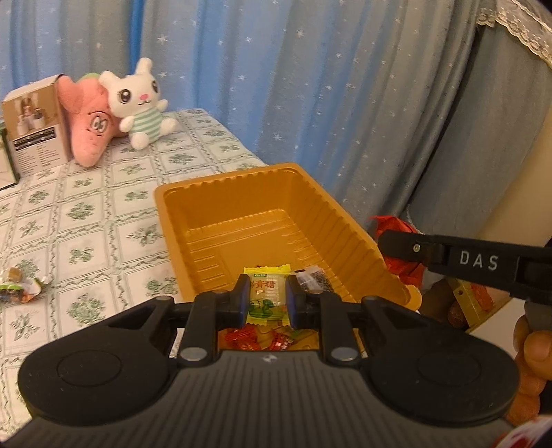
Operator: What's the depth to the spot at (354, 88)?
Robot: 33.2 inches
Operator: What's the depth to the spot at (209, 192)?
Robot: 13.1 inches
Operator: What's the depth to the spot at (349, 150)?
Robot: 41.6 inches
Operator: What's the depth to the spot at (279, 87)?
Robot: 30.1 inches
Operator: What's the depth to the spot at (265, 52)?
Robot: 26.6 inches
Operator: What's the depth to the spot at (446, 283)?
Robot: 44.3 inches
